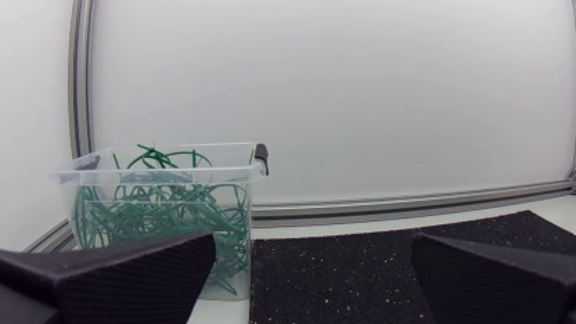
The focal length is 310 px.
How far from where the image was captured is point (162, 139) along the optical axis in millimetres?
604

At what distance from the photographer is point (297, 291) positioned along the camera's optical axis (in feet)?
1.208

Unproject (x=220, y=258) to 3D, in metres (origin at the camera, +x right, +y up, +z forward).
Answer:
(-0.079, -0.112, 0.349)

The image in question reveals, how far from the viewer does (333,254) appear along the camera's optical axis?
462mm

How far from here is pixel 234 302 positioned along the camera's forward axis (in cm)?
36.2

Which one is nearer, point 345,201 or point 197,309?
point 197,309

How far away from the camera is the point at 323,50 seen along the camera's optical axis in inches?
23.23

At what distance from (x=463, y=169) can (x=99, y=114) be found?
32.80 inches

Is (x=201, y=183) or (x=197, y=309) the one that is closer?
(x=201, y=183)

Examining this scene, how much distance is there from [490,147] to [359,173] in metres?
0.353

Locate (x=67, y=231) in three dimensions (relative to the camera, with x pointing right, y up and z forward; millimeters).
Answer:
(-412, -129, 468)

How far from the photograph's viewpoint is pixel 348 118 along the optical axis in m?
0.622

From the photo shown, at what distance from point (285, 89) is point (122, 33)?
1.208ft

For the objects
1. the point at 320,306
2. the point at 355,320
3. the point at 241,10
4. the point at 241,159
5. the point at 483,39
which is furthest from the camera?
the point at 483,39

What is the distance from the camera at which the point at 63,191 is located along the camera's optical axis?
12.50 inches

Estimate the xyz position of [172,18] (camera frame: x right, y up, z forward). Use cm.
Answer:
(-23.7, 28.5, 55.5)

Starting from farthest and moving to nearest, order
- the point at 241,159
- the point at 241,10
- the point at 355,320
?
the point at 241,10 > the point at 241,159 > the point at 355,320

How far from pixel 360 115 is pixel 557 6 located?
744mm

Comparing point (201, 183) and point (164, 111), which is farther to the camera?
point (164, 111)

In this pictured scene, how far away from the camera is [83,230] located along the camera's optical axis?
330 millimetres

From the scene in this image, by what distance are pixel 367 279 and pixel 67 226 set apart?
53.6 centimetres

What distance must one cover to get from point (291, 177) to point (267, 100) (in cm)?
16.3

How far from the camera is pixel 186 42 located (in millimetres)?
568
